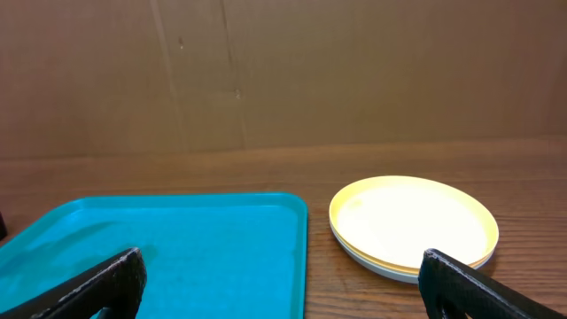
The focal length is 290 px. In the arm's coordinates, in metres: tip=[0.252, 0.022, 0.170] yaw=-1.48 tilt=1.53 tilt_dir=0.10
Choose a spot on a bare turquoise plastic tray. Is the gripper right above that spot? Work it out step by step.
Bare turquoise plastic tray: at (177, 240)
Where the gripper would land: below the image
Gap right in the image ≈ -0.161 m
Gap up in the image ≈ 0.227 m
Image right, in the arm's axes = (cos(yaw), sin(yaw)) = (cos(-1.48), sin(-1.48)) = (0.091, -0.996)
Image up, in the arm's axes = (-sin(yaw), cos(yaw)) = (0.996, 0.091)
Move = gap right × image right + gap up × image up = -0.161 × (0.091, -0.996) + 0.227 × (0.996, 0.091) = (0.211, 0.181) m
Target = tip + move = (0.252, 0.022) + (0.211, 0.181) = (0.463, 0.203) m
Distance to move = √(0.211² + 0.181²) = 0.278 m
Lined up (within 0.02 m)? 0.278 ≥ 0.02, so no
